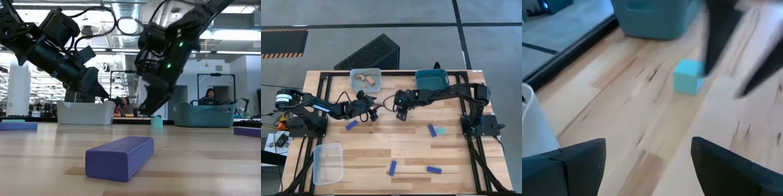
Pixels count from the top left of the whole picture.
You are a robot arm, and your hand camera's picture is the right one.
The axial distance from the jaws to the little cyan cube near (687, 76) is 14 centimeters.
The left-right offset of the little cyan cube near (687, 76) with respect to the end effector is 6 centimeters to the right.
